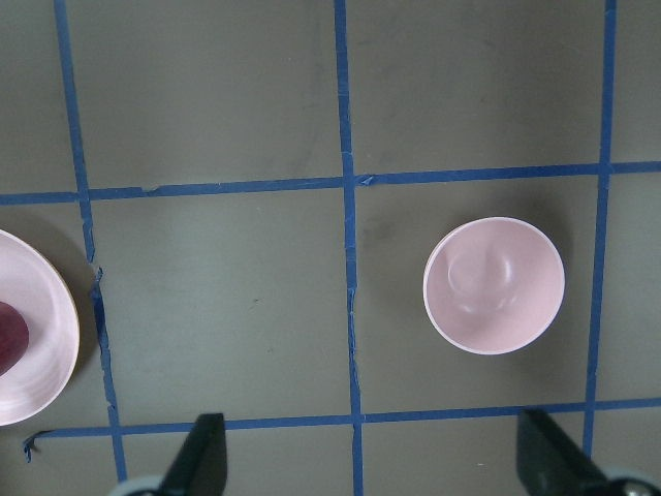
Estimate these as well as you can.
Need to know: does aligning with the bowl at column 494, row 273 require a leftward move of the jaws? No.
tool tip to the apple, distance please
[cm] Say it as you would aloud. Forty-one centimetres.
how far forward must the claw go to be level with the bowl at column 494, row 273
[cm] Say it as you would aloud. Twenty-nine centimetres.
